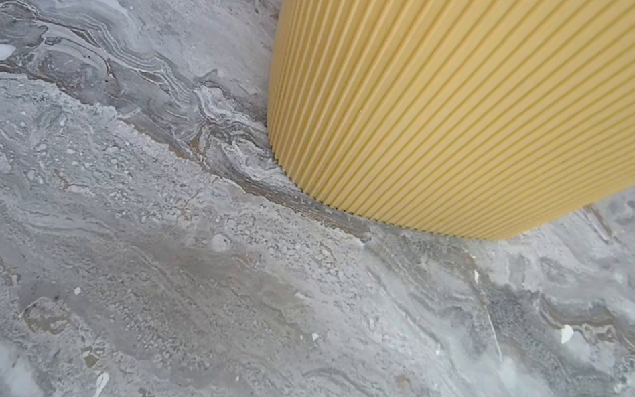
Point (155, 367) — depth?
[A] 8.6 inches
[B] 4.4 inches
[C] 2.2 inches
=> [A] 8.6 inches
How far into the scene is point (297, 320), counting from the camera?
[A] 15.9 inches
[B] 9.8 inches
=> [B] 9.8 inches
What depth would a depth sensor at the camera report for point (442, 296)?
[A] 5.3 inches
[B] 11.0 inches
=> [B] 11.0 inches
